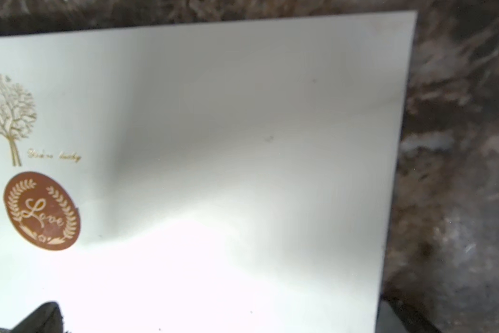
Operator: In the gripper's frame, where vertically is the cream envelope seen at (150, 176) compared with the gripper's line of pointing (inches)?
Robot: Approximately 1.2 inches up.
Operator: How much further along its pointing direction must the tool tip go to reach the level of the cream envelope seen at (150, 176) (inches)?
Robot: 0.8 inches from the fingertips.
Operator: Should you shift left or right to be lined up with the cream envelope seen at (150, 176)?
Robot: I'm going with left.
